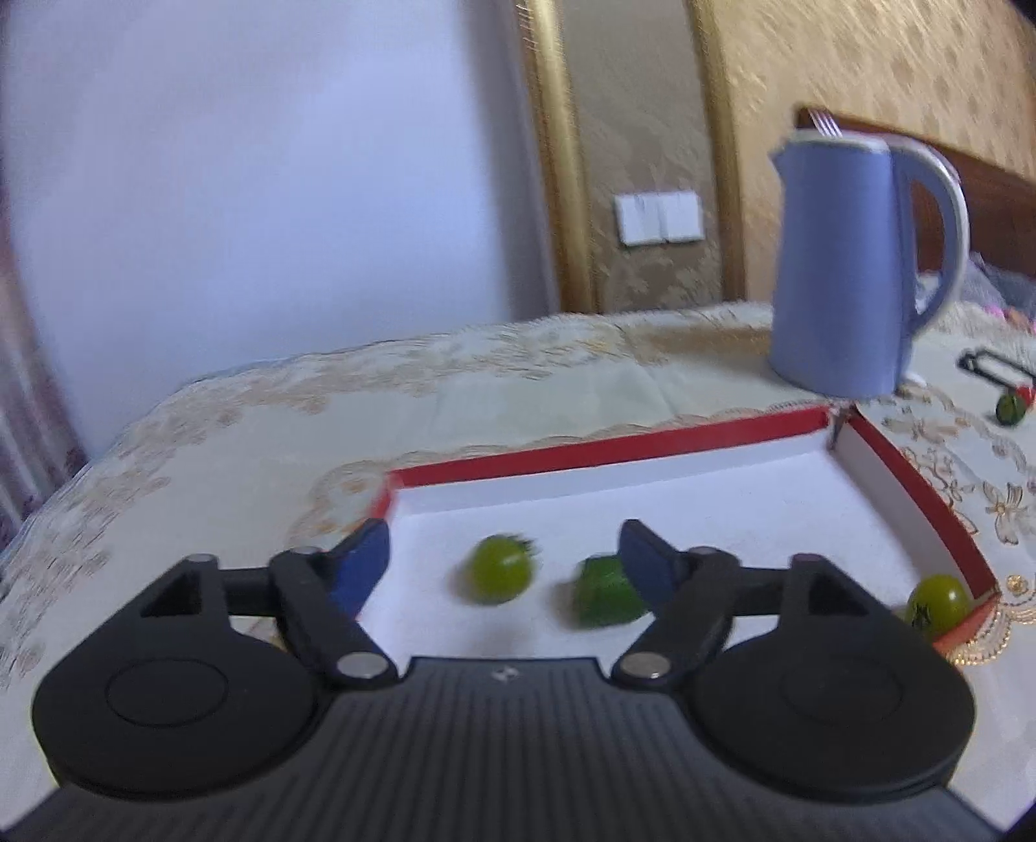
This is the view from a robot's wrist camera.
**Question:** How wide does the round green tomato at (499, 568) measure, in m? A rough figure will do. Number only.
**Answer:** 0.03

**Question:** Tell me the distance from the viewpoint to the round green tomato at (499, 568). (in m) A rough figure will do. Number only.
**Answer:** 0.22

